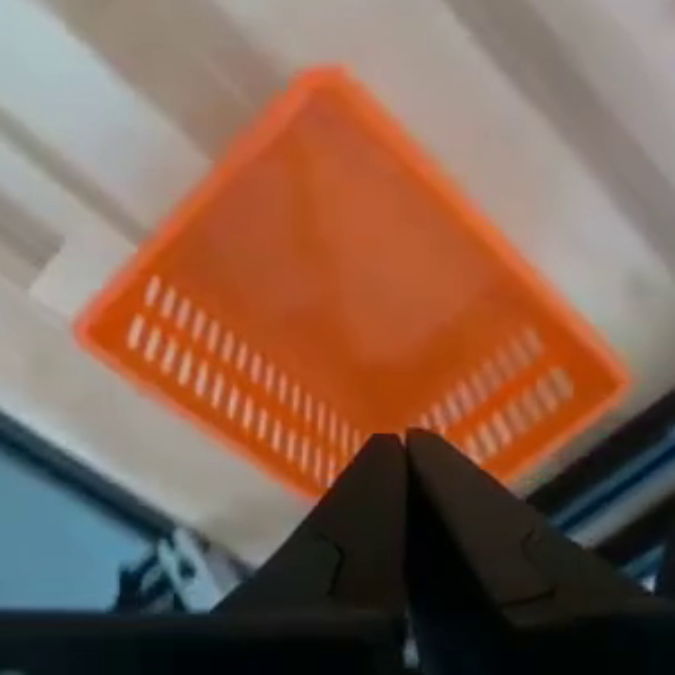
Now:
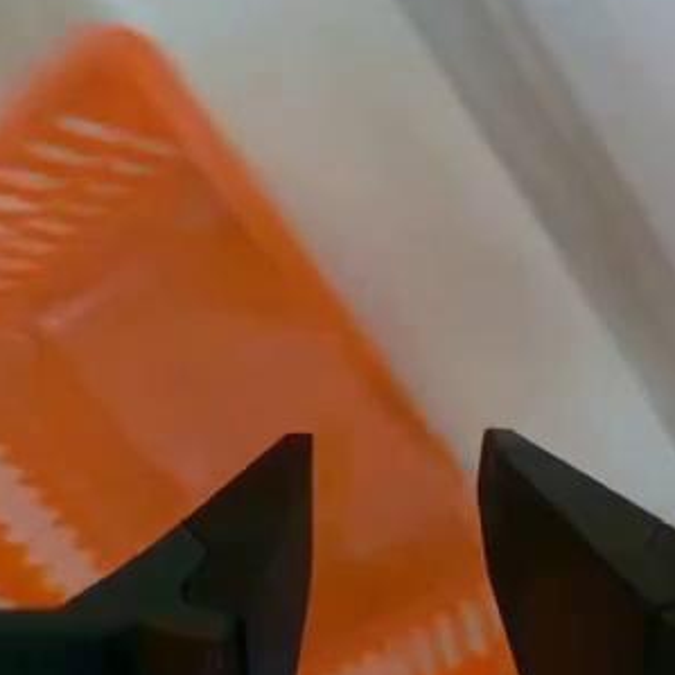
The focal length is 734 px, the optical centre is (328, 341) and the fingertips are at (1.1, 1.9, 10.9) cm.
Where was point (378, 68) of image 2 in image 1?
[408, 19]
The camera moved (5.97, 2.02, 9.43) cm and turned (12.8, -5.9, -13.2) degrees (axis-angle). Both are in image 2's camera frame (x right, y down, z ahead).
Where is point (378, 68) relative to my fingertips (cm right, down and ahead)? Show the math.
Same point in image 1: (408, 19)
Lens distortion: small
Corrected for the turn = (408, 19) rotated by (-12.8, 5.9, 13.2) degrees = (528, 227)
Parallax in y = 227 - 68 = 159 px
Pixels from centre = 227 - 341 = -114 px
Depth = (focal length * move down - pixels from centre * move ahead) / parallax = (734 * 2.02 - (-114) * 9.43) / 159 = (1482.68 - (-1075.02)) / 159 = 2557.7 / 159 = 16.1 cm
Right of the camera = (x - centre x) * depth / focal length = (378 - 328) * 16.1 / 734 = 1.1 cm
Down from the camera = (y - centre y) * depth / focal length = (68 - 341) * 16.1 / 734 = -6.0 cm
Offset = (right, down, depth) - fingertips = (1.1, -6.0, 16.1) - (1.1, 1.9, 10.9) = (0.0, -7.9, 5.2) cm
Is that point where the fingertips would close? no
